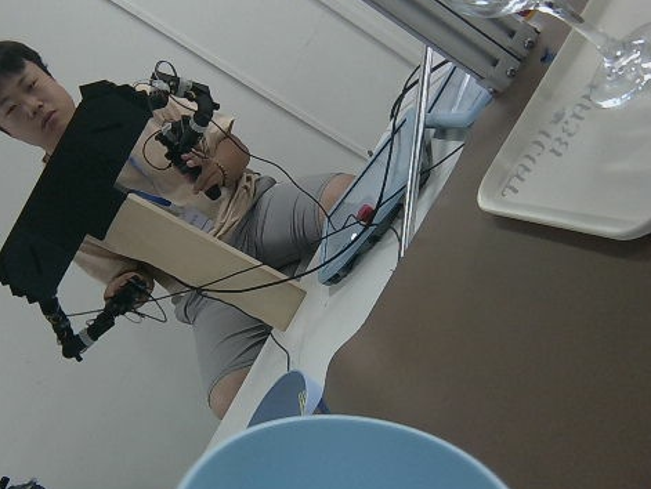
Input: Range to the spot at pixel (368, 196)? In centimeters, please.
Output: 113 cm
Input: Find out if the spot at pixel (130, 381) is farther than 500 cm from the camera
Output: no
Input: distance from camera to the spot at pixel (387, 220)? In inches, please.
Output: 41 in
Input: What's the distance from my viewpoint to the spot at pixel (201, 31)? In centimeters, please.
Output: 241 cm
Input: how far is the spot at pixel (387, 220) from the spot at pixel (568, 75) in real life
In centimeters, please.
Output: 50 cm
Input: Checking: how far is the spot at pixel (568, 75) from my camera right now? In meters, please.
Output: 0.55 m
